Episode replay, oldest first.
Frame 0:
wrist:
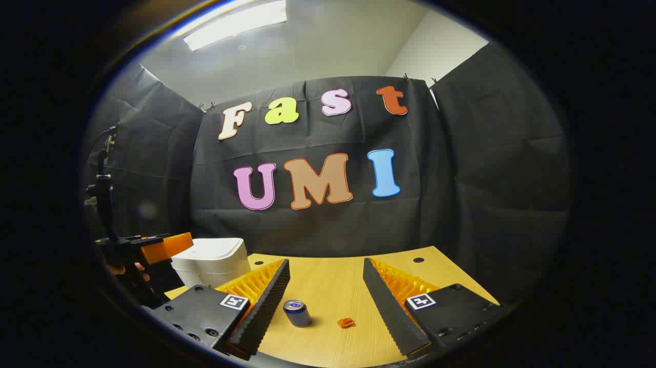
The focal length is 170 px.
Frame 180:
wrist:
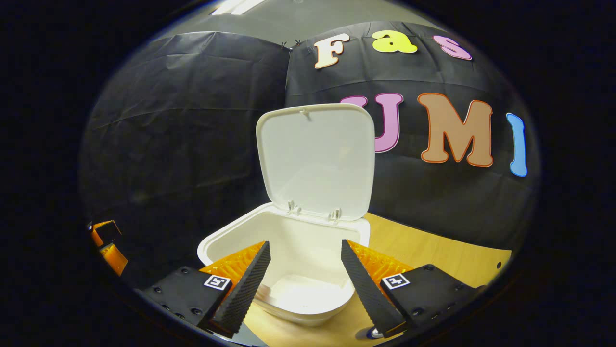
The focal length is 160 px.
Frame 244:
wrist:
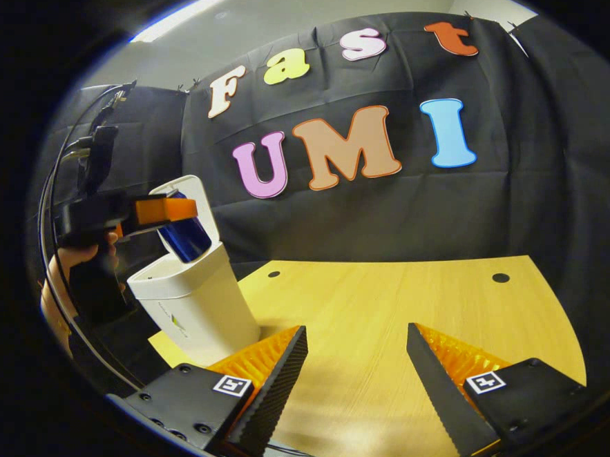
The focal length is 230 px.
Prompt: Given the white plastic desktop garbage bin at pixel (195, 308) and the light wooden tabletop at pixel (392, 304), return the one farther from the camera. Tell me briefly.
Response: The light wooden tabletop, by depth.

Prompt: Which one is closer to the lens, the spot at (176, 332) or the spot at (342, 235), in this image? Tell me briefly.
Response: The spot at (176, 332).

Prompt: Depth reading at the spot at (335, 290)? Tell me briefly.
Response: It's roughly 0.680 metres from the lens.

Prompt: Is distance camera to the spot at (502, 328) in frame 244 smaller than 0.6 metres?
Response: Yes.

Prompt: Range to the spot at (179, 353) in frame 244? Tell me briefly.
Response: Roughly 0.470 metres from the viewpoint.

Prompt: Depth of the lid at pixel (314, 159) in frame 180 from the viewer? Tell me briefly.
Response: Somewhere near 0.216 metres.

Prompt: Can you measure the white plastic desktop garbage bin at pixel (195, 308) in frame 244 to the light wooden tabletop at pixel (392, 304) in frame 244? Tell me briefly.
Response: The distance is about 0.467 metres.

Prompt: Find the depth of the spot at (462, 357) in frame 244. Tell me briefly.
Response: Roughly 0.076 metres from the viewpoint.

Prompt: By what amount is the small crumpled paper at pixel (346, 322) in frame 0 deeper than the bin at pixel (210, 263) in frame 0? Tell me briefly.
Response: That's about 0.069 metres.

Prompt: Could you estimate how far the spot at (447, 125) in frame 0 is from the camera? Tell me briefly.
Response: About 0.791 metres from the camera.

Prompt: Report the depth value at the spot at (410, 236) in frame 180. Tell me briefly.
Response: Around 0.515 metres.

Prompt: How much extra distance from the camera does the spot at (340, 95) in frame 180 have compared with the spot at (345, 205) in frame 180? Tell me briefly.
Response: 0.437 metres.

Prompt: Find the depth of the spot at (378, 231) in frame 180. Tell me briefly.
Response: Maybe 0.592 metres.

